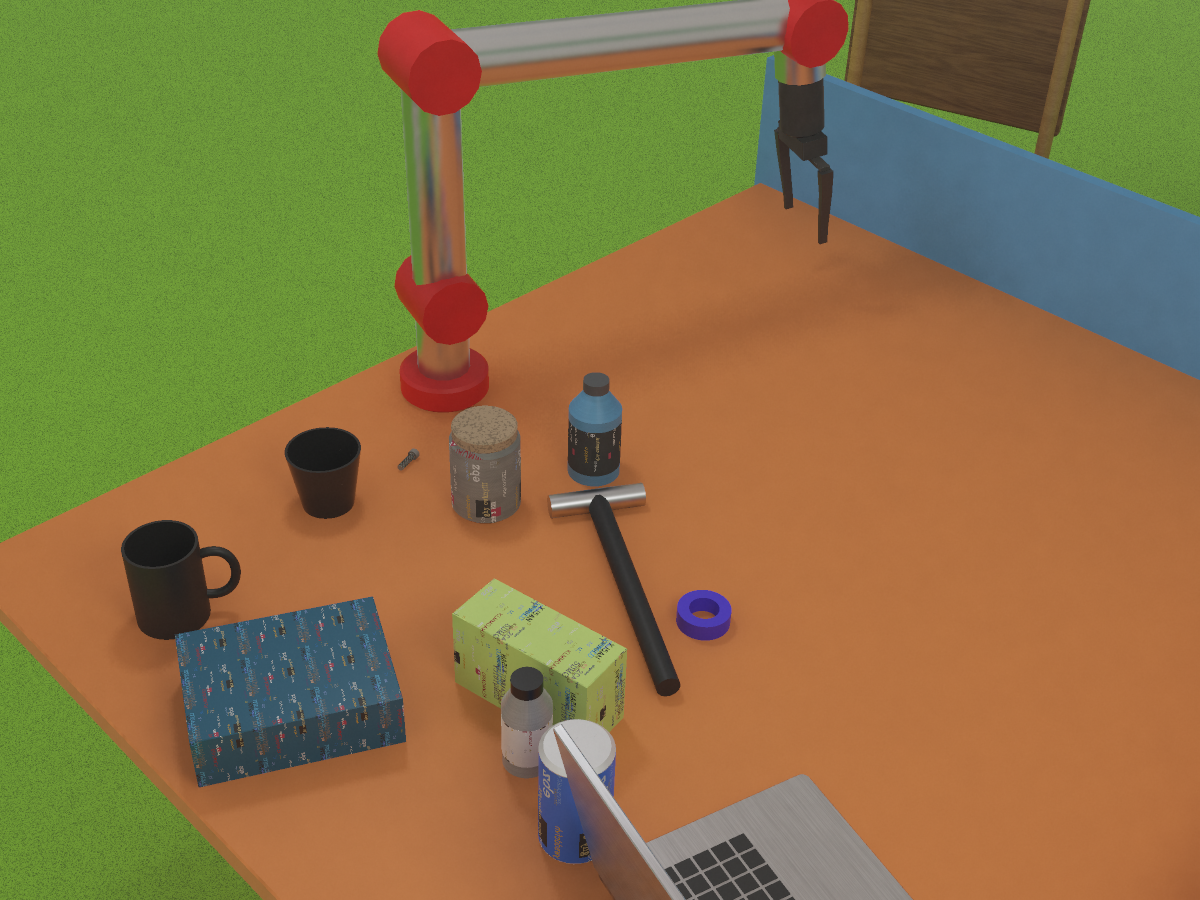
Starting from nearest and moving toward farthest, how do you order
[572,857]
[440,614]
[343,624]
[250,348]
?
[572,857]
[343,624]
[440,614]
[250,348]

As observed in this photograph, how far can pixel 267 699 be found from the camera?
4.482 ft

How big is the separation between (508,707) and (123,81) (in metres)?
3.32

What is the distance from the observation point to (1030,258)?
6.741 feet

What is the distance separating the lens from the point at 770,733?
56.35 inches

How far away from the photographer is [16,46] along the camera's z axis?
4.32 meters

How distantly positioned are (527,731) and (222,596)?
1.290ft

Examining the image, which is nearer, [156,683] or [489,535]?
[156,683]

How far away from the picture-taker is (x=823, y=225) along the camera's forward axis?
1953 millimetres

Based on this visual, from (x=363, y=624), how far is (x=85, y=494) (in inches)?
56.21

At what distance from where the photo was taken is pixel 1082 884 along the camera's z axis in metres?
1.30

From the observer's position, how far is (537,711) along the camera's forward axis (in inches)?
52.53

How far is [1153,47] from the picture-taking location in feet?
14.94

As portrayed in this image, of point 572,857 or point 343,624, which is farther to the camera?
point 343,624

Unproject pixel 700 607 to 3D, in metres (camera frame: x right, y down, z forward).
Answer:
(0.106, 0.167, 1.563)

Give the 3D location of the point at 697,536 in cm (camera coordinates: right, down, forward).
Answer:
(11.0, 9.8, 166.3)

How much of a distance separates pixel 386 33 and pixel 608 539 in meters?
0.60
